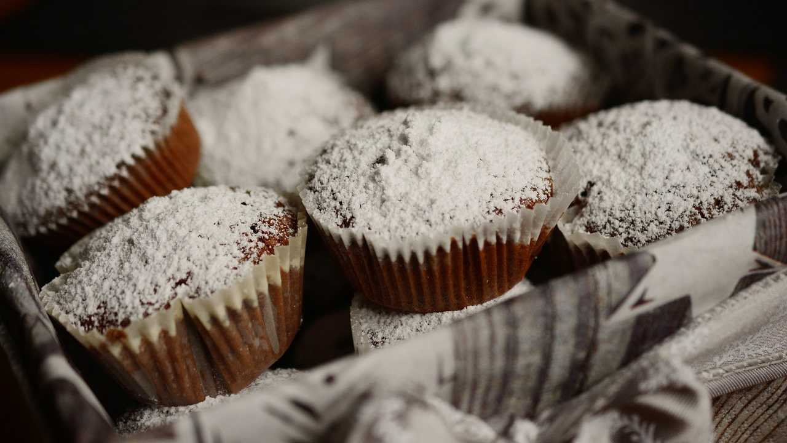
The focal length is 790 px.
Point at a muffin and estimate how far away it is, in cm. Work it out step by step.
Position in the image: (440, 202)
Edges: (315, 224), (577, 181)
Apparent size = sqrt((577 - 315)^2 + (224 - 181)^2) = 266 px
True size: about 6.8 cm
Depth = focal length * true size / apparent size = 790 * 6.8 / 266 = 20.2 cm
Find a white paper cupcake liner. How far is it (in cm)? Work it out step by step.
Position in the image: (457, 248)
Edges: (360, 291), (580, 179)
Apparent size = sqrt((580 - 360)^2 + (291 - 179)^2) = 247 px
True size: about 6.4 cm
Depth = focal length * true size / apparent size = 790 * 6.4 / 247 = 20.5 cm
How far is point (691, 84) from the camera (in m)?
0.257
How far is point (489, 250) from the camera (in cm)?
20.0
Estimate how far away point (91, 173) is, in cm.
24.0
